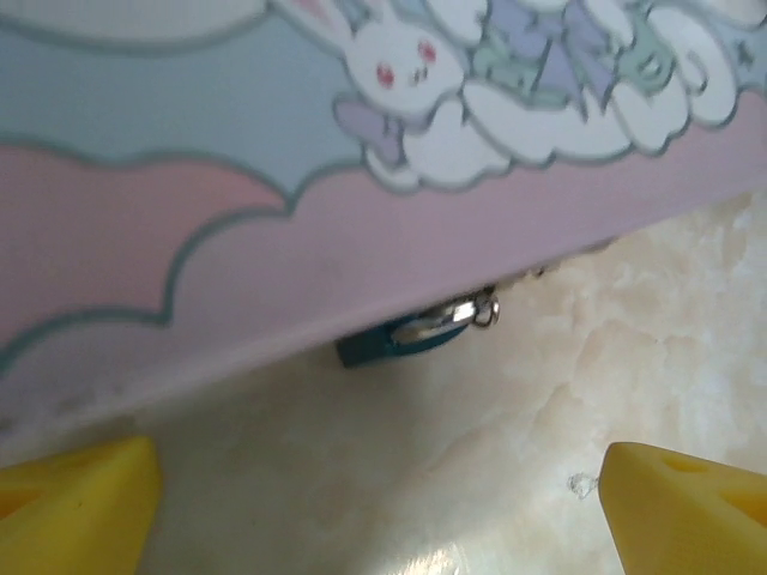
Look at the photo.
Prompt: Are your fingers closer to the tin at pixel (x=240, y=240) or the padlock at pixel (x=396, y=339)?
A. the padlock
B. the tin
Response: A

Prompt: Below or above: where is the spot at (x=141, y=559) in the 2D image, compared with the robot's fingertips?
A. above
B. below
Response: B

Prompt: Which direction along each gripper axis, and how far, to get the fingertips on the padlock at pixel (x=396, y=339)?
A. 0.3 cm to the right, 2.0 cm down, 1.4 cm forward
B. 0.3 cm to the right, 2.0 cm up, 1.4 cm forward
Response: B

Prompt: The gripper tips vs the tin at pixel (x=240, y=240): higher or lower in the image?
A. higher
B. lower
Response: B

